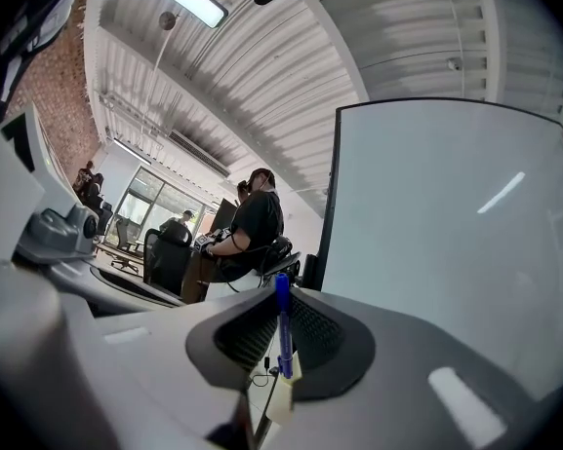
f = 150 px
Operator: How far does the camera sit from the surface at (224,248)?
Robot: 29.9 in
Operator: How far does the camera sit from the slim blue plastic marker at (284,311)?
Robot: 4.1 in
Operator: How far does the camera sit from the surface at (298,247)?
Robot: 149.5 in
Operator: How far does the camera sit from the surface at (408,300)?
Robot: 7.1 in
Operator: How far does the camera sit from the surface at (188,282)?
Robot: 49.0 in
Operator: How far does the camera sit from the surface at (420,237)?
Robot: 8.1 in
